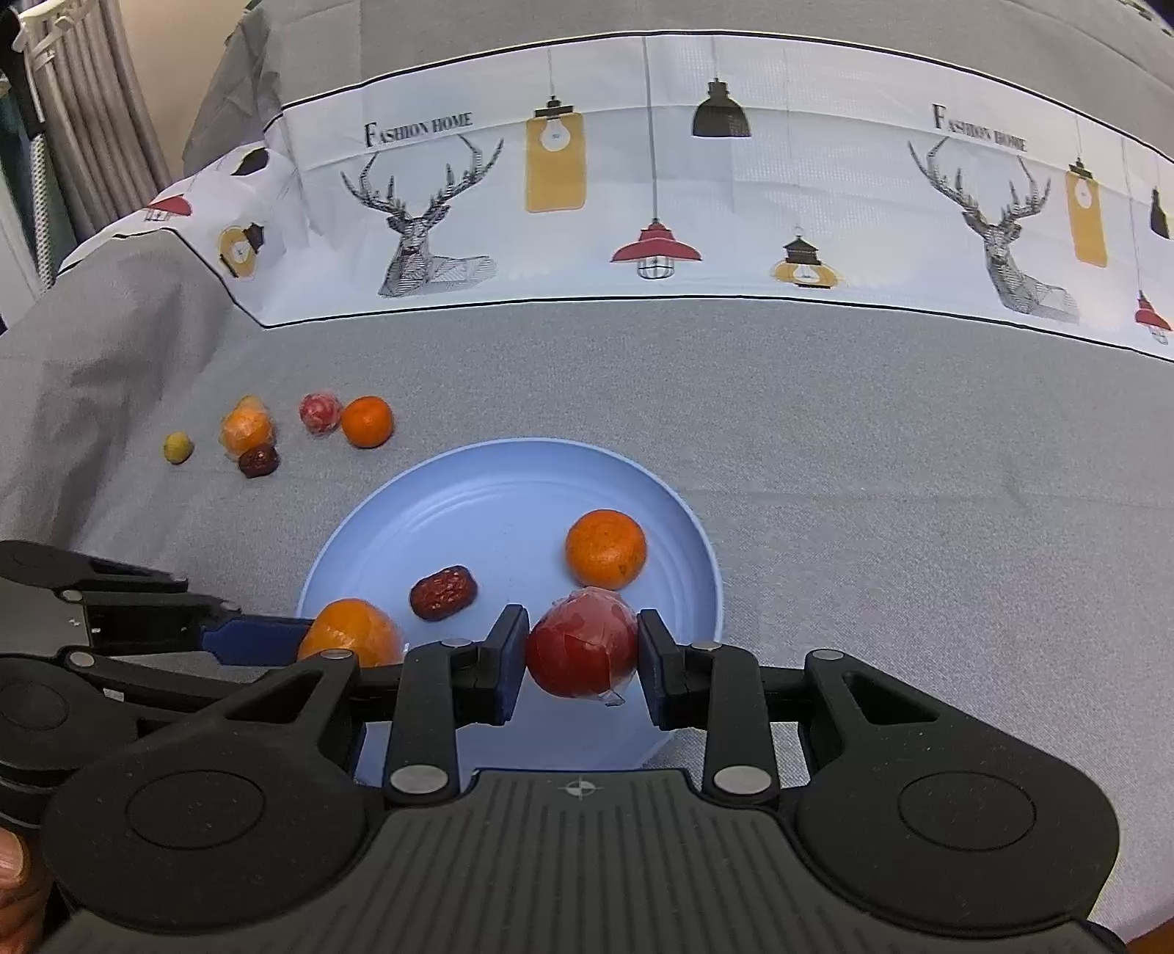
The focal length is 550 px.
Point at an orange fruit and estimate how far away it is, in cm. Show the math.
Location: (605, 548)
Endpoints: (565, 542), (646, 555)
Size in the image = √((646 − 565)² + (555 − 542)²) = 82 px
Actual size ≈ 3.8 cm
Depth = focal length × actual size ÷ size in the image = 550 × 3.8 ÷ 82 = 25.5 cm
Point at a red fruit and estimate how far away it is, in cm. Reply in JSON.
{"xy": [580, 650], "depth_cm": 12.7}
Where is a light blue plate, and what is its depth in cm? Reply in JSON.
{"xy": [495, 508], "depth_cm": 30.0}
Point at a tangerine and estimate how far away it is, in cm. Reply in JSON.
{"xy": [368, 422], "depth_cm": 34.7}
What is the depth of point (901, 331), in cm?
38.0
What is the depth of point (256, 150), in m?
0.521
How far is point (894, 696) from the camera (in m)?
0.073
